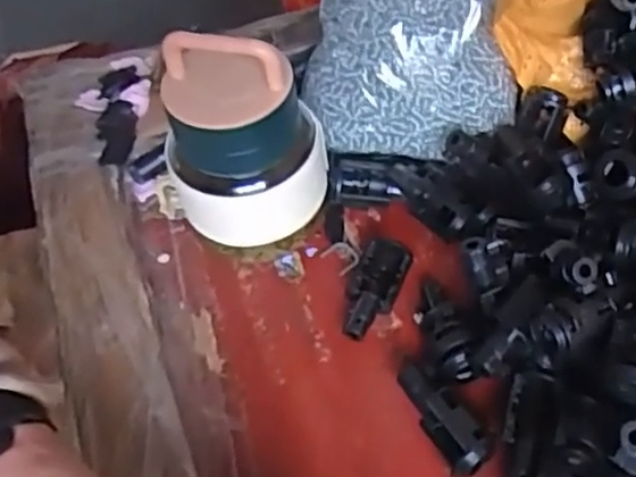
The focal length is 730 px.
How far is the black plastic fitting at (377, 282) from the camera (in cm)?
38.3
